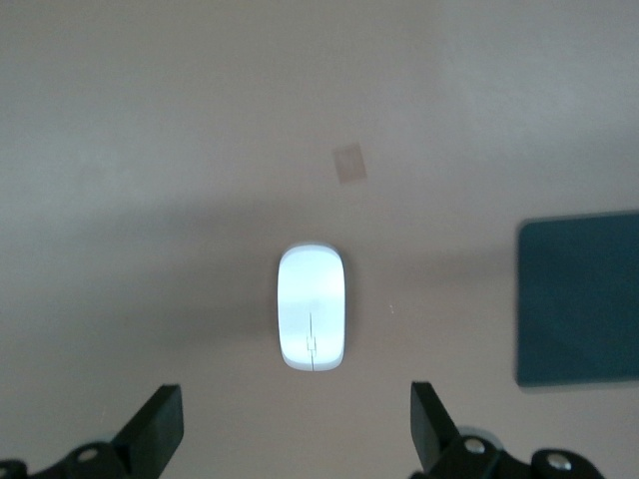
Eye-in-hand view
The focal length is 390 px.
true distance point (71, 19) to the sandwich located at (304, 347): Not in view
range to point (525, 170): 0.328 metres
